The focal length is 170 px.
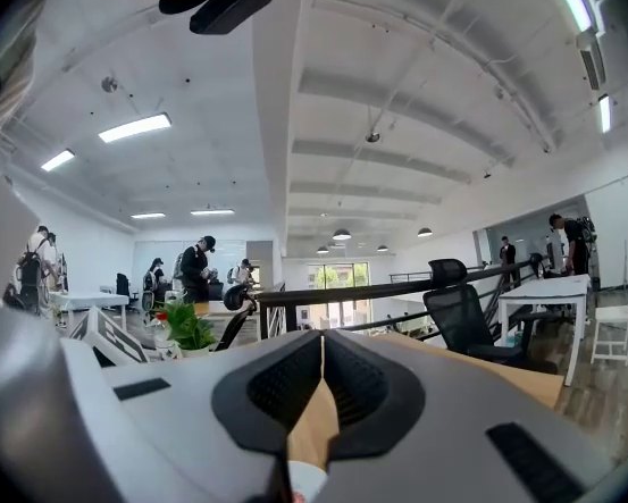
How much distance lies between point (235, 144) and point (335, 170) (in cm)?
236.4

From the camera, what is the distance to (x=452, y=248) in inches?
202.03

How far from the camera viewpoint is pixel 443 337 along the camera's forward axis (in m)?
0.771

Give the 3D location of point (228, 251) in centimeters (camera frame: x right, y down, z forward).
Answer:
(-274.4, 0.8, 522.7)

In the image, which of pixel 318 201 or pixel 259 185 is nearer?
pixel 259 185

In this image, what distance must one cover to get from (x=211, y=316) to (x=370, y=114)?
3586 mm

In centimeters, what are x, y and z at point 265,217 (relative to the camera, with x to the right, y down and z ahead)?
(-158.6, -109.9, 538.9)

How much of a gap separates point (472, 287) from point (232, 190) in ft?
18.114

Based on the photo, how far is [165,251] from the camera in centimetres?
484.4

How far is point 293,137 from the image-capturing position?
292.2cm

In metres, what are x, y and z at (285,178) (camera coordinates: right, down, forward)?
(-0.310, -0.782, 1.749)

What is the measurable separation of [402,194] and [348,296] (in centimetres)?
535.8

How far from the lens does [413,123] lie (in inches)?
94.52

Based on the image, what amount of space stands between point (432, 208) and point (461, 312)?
6336mm

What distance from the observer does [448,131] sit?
220.9 cm

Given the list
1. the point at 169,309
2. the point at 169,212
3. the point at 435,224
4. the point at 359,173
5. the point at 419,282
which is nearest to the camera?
the point at 169,309

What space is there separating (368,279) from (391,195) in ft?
11.500

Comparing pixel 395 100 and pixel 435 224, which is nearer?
pixel 395 100

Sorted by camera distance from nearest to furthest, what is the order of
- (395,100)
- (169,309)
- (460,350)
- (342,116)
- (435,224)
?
(169,309)
(460,350)
(395,100)
(342,116)
(435,224)

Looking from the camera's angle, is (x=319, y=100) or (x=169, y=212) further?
(x=169, y=212)

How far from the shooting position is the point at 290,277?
666.1 centimetres

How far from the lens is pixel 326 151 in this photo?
3.233 m

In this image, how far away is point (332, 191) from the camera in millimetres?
4667
